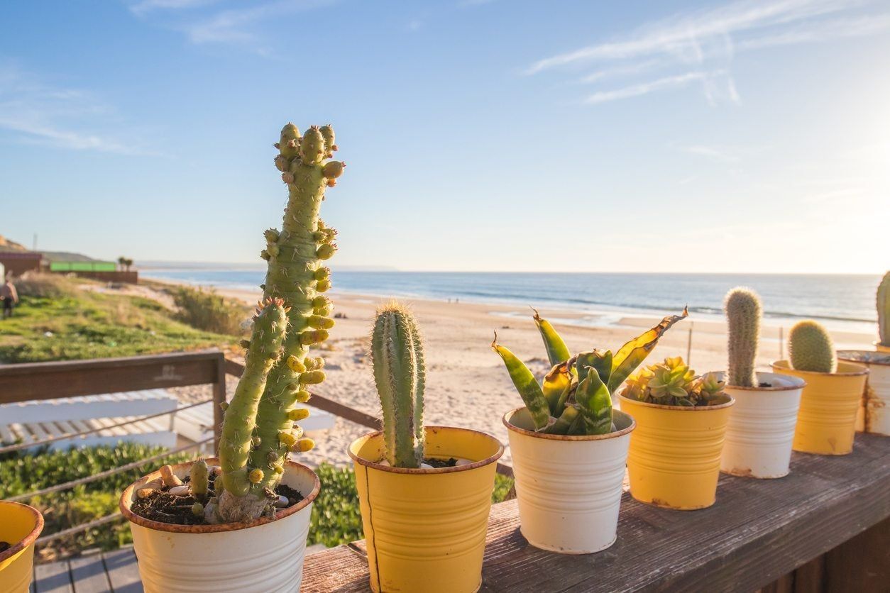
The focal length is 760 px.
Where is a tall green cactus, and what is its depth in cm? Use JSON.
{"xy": [305, 329], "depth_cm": 49.7}
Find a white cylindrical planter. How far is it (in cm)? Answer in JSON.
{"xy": [568, 484], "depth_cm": 64.5}
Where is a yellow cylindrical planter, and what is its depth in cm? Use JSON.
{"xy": [676, 452], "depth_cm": 73.5}
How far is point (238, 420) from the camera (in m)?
0.470
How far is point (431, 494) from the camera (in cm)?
56.0
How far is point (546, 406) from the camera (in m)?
0.658
